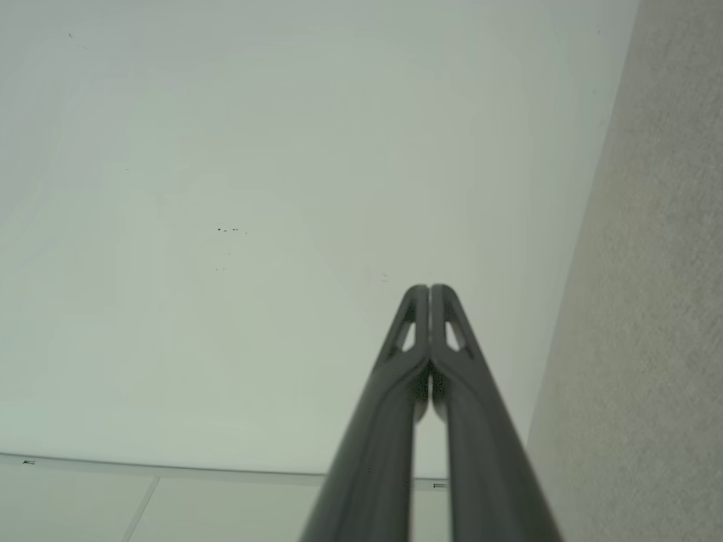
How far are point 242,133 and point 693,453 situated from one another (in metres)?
0.602

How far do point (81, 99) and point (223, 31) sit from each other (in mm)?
228

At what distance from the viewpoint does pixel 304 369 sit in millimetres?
772

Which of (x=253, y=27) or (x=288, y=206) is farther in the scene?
(x=288, y=206)

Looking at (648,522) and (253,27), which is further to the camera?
(253,27)

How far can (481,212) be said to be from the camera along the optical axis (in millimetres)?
601

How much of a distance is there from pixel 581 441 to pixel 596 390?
2.49 inches

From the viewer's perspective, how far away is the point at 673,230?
0.209 metres

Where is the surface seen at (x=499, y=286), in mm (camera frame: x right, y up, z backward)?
(220, -24, -640)

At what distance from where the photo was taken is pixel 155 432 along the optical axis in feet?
3.020

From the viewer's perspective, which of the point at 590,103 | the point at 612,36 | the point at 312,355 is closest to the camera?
the point at 612,36

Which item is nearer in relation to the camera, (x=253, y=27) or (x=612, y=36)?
(x=612, y=36)

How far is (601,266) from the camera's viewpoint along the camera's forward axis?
0.314 meters

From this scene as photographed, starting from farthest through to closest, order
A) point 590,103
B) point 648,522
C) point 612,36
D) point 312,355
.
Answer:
point 312,355 → point 590,103 → point 612,36 → point 648,522

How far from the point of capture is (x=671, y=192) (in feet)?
0.691

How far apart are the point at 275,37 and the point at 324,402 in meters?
0.606

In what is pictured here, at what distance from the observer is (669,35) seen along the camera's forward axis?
0.716 feet

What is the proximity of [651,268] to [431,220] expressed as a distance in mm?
405

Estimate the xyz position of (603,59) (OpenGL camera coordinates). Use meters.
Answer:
(0.290, 0.257, -0.460)

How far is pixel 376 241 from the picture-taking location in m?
0.635

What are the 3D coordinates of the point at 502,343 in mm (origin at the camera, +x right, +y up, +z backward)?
(236, -122, -675)

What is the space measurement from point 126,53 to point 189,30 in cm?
9.3

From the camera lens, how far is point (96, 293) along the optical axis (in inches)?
29.91
